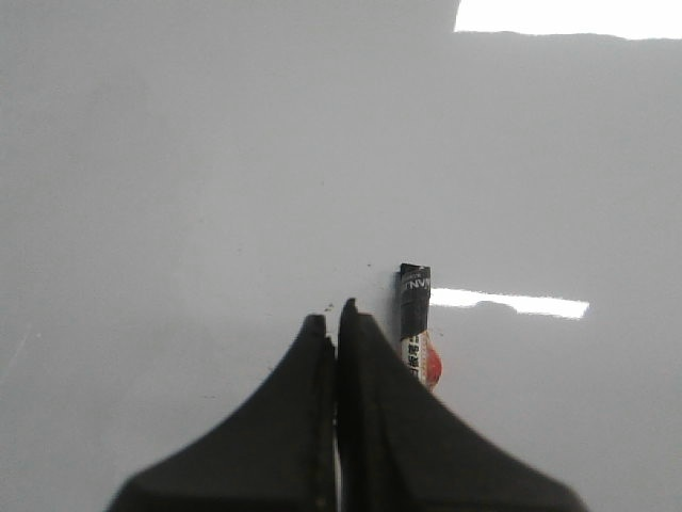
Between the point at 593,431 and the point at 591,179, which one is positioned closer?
the point at 593,431

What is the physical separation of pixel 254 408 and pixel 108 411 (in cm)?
33.0

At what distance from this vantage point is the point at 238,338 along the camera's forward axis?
36.4 cm

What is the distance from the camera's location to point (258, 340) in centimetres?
36.3

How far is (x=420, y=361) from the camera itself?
13.10 inches

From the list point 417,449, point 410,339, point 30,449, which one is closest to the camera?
point 417,449

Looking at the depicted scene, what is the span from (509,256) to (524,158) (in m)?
0.071

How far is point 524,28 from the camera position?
0.382 m

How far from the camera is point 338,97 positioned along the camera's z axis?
385 millimetres

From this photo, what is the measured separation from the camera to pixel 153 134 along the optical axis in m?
0.389

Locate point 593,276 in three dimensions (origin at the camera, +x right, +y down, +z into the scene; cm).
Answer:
(17.1, 3.0, 35.9)

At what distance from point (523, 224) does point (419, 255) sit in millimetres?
76

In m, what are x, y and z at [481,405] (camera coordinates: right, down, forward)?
(0.093, 0.116, 0.351)

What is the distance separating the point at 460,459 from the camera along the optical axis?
0.215ft

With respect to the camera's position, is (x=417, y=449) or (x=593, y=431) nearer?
(x=417, y=449)

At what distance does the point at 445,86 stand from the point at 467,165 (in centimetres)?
6.0

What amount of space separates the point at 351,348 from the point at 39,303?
34.4cm

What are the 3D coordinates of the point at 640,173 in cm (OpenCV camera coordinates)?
(20.8, -4.1, 36.7)

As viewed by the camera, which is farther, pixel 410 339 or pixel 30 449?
pixel 30 449

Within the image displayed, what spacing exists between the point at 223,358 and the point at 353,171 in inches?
6.31

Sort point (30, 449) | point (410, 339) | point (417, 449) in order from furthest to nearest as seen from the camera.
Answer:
point (30, 449) > point (410, 339) > point (417, 449)

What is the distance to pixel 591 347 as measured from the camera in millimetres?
352

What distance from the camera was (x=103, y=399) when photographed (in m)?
0.362
